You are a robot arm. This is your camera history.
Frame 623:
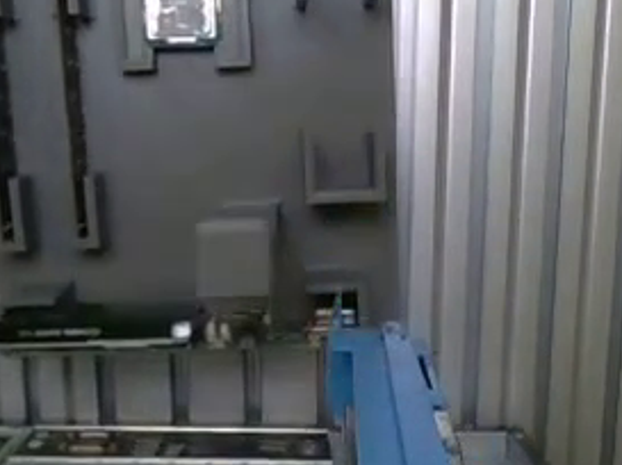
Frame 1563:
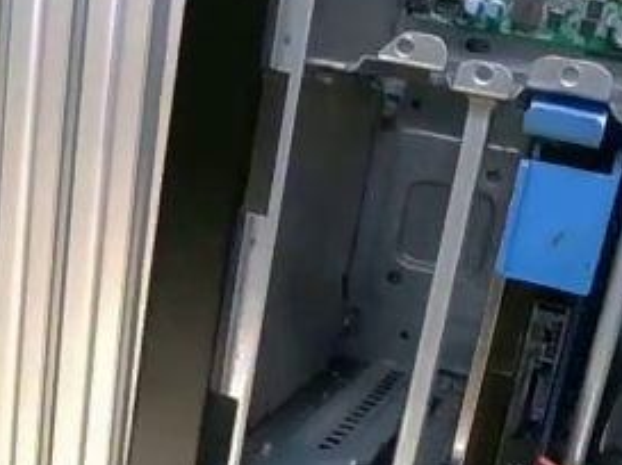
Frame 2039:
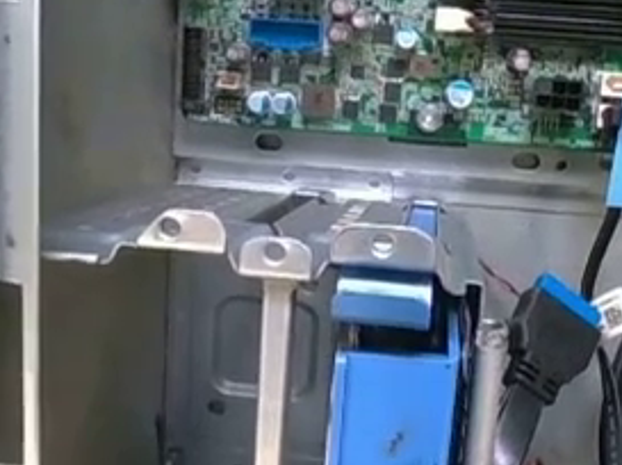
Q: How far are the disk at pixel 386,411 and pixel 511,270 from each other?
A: Approx. 159 millimeters.
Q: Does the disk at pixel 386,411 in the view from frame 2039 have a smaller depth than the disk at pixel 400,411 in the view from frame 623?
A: Yes.
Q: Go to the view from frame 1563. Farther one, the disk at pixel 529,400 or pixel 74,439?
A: Pixel 74,439.
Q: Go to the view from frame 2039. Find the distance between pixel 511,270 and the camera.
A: Approx. 304 millimeters.
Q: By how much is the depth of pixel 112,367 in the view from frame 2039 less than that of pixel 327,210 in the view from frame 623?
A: 203 millimeters.
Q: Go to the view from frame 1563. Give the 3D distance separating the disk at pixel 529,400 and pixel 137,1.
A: Approx. 270 millimeters.
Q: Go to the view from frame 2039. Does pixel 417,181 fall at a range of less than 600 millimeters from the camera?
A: Yes.
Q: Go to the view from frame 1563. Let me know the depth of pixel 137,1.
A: Approx. 401 millimeters.
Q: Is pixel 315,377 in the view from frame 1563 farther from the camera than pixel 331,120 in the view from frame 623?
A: No.
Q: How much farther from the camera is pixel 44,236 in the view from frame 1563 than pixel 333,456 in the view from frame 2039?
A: 275 millimeters.
